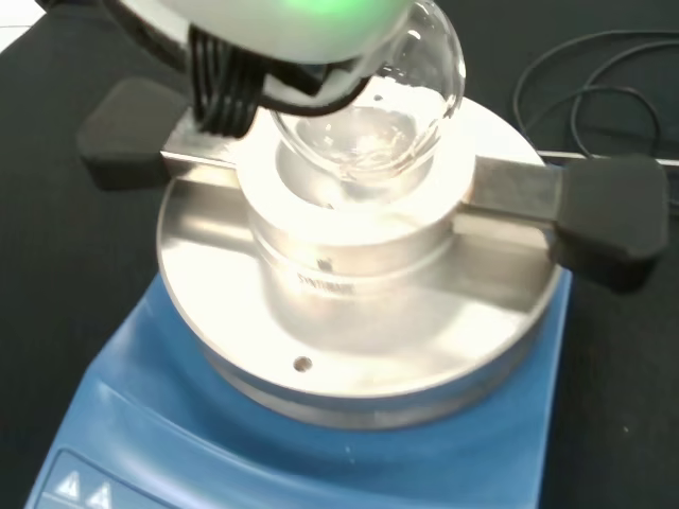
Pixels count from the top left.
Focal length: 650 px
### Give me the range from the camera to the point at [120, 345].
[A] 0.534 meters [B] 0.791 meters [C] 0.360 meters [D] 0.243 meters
[D]

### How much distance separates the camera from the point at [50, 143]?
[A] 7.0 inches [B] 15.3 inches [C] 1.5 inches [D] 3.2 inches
[B]

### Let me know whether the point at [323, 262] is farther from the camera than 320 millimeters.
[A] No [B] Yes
[A]

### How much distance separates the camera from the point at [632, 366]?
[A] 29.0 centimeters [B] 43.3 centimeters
[A]

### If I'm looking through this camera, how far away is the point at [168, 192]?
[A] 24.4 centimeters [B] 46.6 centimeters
[A]

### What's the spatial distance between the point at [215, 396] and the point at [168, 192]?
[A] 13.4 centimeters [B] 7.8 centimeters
[B]

